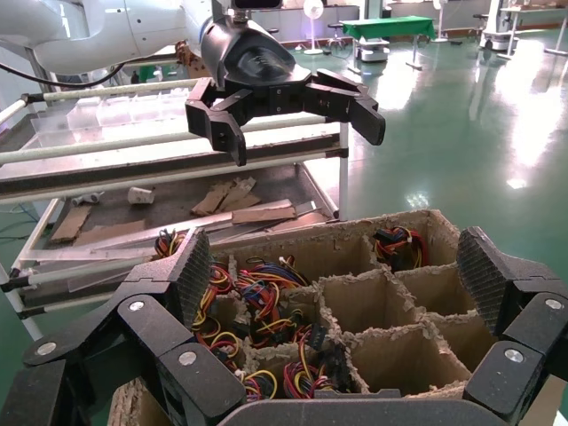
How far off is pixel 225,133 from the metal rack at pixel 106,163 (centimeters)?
approximately 91.7 cm

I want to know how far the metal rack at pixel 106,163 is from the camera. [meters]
approximately 1.096 m

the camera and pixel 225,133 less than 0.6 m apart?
yes

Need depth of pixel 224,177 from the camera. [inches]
approximately 72.5 in

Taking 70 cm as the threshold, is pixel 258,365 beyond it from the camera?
no

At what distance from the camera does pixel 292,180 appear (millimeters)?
approximately 1776 mm

